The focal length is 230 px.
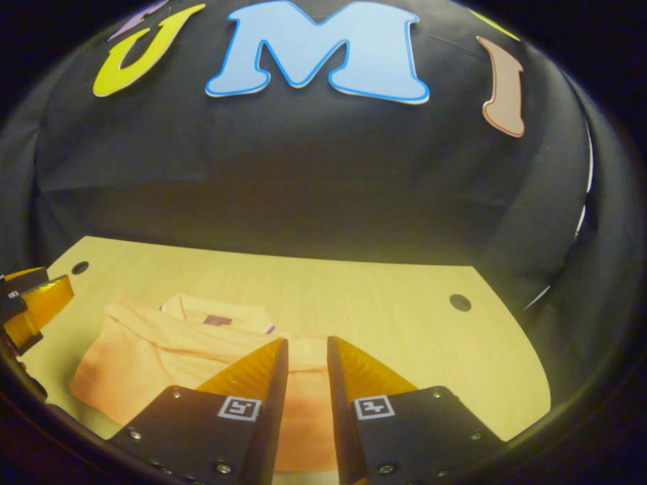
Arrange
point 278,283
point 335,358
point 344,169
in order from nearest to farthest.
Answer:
point 335,358
point 344,169
point 278,283

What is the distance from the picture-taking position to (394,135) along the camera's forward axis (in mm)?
313

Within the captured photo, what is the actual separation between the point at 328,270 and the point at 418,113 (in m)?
0.378

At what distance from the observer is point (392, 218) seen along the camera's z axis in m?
0.421

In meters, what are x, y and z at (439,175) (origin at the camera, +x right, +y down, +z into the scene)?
(0.216, -0.141, 0.358)

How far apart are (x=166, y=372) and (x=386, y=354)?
0.307 meters

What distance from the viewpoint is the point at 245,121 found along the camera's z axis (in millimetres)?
292

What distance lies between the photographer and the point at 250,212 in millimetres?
398

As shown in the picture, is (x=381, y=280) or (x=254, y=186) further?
(x=381, y=280)

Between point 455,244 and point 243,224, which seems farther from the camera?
point 455,244

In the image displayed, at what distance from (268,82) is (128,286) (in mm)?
479

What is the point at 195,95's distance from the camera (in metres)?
0.249

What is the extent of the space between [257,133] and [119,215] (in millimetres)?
405

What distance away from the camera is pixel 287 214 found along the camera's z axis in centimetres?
40.5

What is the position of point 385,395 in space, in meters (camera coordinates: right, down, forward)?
(0.029, 0.074, 0.072)

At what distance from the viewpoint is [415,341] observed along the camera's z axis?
0.302 m

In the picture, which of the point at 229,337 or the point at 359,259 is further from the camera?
the point at 359,259

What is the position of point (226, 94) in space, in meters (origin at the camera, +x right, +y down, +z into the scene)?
(-0.149, -0.273, 0.257)

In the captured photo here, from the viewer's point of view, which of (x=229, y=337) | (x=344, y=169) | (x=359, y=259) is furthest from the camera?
(x=359, y=259)

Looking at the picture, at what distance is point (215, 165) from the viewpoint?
0.334 meters

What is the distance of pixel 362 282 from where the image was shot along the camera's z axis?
42.6cm

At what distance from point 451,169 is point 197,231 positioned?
0.525 meters

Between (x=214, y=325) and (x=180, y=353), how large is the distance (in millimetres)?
73
